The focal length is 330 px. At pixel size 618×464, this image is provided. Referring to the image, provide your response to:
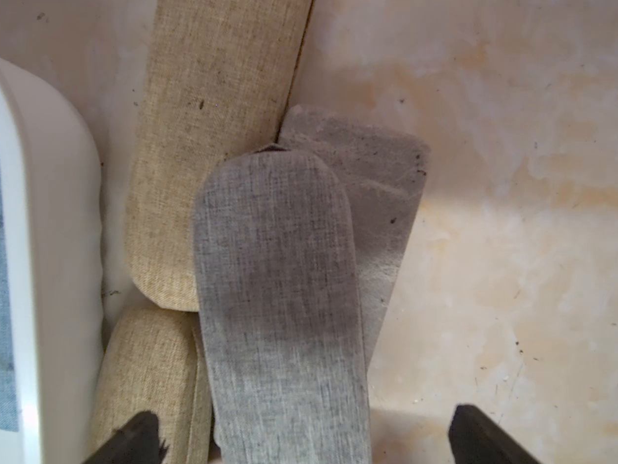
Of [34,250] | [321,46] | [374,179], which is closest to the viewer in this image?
[34,250]

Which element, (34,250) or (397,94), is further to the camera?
(397,94)

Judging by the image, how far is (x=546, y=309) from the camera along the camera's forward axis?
18.9 centimetres

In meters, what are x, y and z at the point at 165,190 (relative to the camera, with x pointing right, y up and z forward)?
(-0.062, 0.016, 0.142)

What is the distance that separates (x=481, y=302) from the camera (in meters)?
0.188

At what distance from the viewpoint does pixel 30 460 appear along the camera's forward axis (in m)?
0.119

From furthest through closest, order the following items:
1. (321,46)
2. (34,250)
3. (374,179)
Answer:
1. (321,46)
2. (374,179)
3. (34,250)

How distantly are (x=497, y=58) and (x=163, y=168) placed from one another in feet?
0.558

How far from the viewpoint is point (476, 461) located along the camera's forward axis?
82 millimetres

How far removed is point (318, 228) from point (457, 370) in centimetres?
13.8

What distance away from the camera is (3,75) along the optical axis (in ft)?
0.353

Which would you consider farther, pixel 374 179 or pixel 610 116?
pixel 610 116

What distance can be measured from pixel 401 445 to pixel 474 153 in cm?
16.5

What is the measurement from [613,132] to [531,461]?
0.179 metres

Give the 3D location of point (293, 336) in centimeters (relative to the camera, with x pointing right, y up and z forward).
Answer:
(-0.6, -3.5, 11.8)

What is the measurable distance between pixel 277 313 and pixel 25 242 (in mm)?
89

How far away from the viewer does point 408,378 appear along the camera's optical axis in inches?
7.62

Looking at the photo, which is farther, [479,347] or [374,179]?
[479,347]

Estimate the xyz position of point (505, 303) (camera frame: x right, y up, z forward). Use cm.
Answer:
(11.1, -3.8, 18.8)

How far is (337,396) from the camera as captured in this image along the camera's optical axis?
0.394 feet

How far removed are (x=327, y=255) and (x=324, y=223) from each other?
0.034 feet

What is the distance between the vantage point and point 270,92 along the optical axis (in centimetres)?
14.2

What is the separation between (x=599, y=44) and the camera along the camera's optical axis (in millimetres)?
173
